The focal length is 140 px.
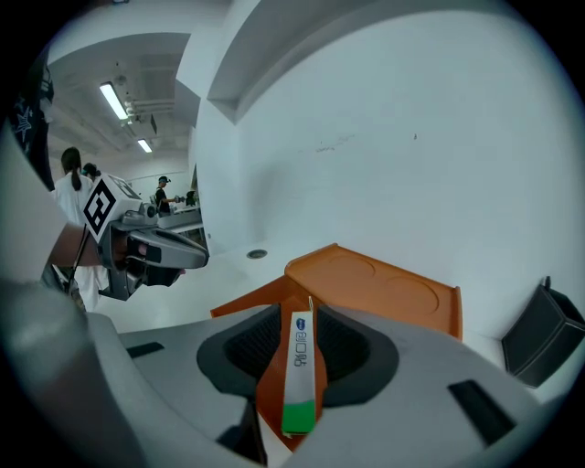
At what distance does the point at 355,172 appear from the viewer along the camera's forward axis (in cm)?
21.7

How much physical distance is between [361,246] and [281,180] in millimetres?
276

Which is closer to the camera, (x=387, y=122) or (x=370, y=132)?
(x=387, y=122)

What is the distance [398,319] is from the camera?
4.46 inches

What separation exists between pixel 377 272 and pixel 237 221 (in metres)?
0.637

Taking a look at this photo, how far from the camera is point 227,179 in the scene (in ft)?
1.901

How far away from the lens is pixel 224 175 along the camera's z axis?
566 mm

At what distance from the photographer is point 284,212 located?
404mm

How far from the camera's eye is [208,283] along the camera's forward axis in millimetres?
267

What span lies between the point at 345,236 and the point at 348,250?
0.097 feet

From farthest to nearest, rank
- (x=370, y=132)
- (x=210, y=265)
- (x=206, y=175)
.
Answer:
1. (x=206, y=175)
2. (x=210, y=265)
3. (x=370, y=132)

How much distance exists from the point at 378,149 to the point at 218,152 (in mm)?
632

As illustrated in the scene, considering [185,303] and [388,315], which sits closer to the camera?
[388,315]

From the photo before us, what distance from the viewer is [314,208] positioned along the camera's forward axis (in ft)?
1.023

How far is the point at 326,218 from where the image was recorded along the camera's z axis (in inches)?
11.57

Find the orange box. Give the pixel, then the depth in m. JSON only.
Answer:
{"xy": [384, 291], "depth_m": 0.154}

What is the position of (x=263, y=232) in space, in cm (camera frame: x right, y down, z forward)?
(-12.3, -0.6, 54.1)

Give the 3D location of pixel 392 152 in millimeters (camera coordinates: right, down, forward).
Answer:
(144, -121, 161)

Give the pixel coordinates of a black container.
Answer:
(541, 343)
